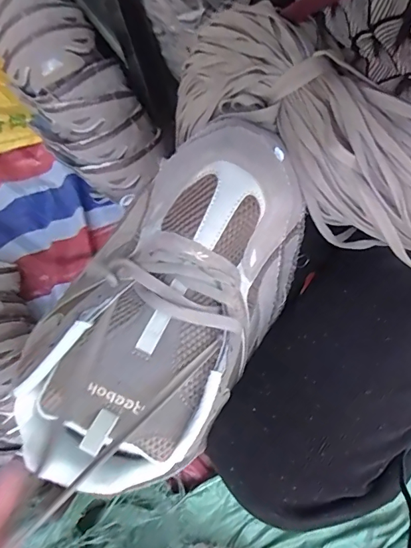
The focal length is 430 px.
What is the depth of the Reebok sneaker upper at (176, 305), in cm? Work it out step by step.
Edges: (266, 130), (63, 487)
Physical size ≈ 28.0 cm
Size in the image = √((266 - 63)² + (487 - 130)²) = 411 px
Depth = focal length × physical size / size in the image = 430 × 28.0 / 411 = 29.3 cm
